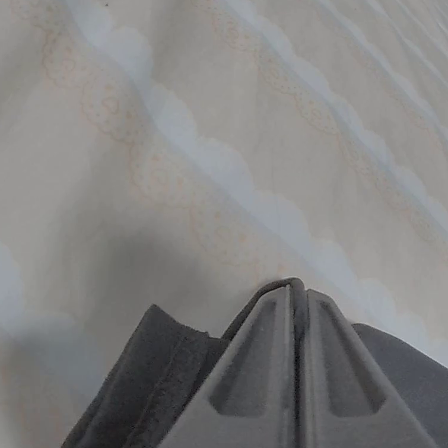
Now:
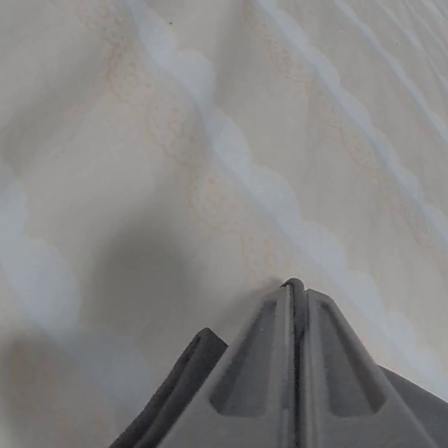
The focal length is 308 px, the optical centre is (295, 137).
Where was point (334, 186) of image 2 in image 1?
[290, 153]
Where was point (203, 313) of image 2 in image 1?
[153, 291]
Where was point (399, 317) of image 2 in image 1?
[373, 283]
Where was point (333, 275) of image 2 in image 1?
[295, 244]
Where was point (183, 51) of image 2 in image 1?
[119, 31]
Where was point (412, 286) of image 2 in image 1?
[385, 250]
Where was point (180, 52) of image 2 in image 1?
[116, 32]
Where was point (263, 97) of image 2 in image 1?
[207, 68]
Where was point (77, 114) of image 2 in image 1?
[14, 103]
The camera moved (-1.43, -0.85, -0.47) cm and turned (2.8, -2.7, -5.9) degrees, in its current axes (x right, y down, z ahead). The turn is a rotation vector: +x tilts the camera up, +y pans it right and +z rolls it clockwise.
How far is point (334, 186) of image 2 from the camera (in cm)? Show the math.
Same point in image 1: (290, 153)
Lens distortion: small
Corrected for the turn = (290, 153) rotated by (-2.8, 2.7, 5.9) degrees = (302, 168)
Disparity in x = 302 − 334 = -32 px
Pixels from centre = 302 − 295 = 7 px
Depth = (focal length × move right − pixels from centre × move ahead) / disparity = (308 × (-1.43) − 7 × (-0.47)) / (-32) = (-440.44 − (-3.29)) / (-32) = -437.15 / (-32) = 13.7 cm
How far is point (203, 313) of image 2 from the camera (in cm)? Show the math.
Same point in image 1: (153, 291)
Lens distortion: too large to triangulate
Depth by eye ≈ 8.4 cm
